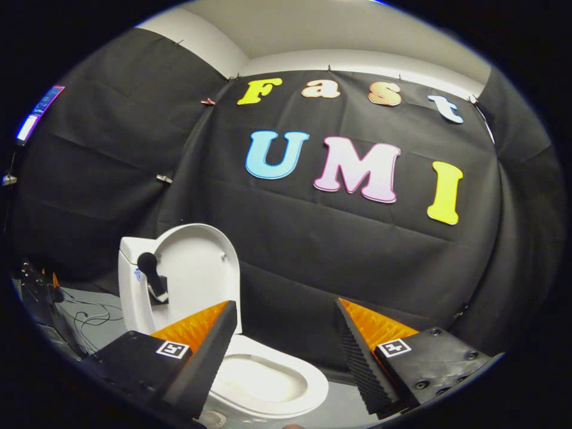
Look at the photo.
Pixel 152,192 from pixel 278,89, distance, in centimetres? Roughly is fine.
Roughly 118 centimetres in a straight line.
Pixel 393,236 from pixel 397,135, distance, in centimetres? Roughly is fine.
Roughly 57 centimetres in a straight line.
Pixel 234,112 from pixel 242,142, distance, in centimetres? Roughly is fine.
Roughly 39 centimetres in a straight line.
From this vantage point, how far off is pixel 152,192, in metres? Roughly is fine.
Its depth is about 1.01 metres.
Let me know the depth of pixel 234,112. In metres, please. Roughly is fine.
Close to 1.20 metres.
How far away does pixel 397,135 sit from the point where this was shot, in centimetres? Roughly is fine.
Roughly 78 centimetres from the viewpoint.
